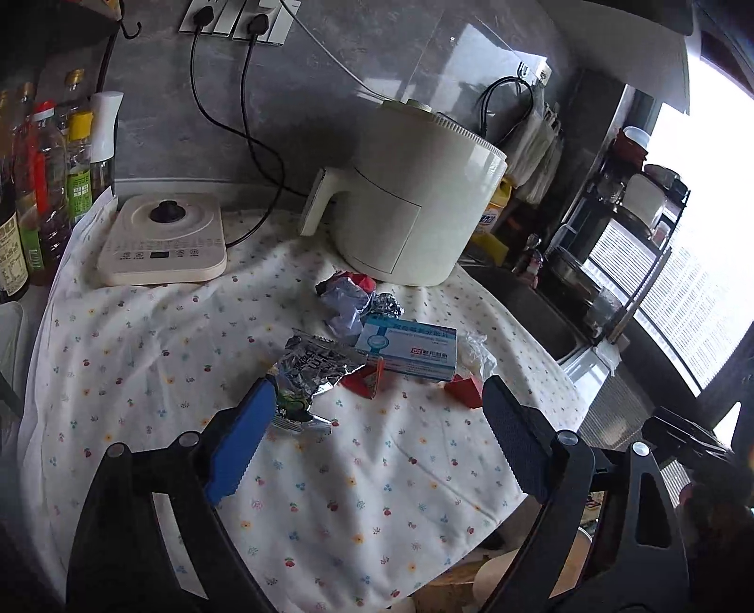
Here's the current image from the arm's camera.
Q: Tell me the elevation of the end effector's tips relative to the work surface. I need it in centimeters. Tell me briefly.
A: The drop is 12.1 cm.
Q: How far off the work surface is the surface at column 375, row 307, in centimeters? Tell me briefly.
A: It's 2.7 cm up.
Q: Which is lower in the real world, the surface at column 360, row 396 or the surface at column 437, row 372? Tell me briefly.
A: It's the surface at column 360, row 396.
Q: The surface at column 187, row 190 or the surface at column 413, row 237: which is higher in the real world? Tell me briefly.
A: It's the surface at column 413, row 237.
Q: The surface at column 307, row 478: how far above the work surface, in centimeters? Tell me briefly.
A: It's 0.0 cm up.
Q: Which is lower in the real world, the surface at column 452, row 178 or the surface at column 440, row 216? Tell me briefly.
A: The surface at column 440, row 216 is lower.
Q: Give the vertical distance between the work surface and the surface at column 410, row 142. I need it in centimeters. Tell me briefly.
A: It's 20.1 cm up.
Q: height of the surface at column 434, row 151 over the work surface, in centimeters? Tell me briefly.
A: Its height is 20.3 cm.
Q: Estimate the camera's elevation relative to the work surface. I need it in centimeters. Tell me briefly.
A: It's 22.0 cm up.
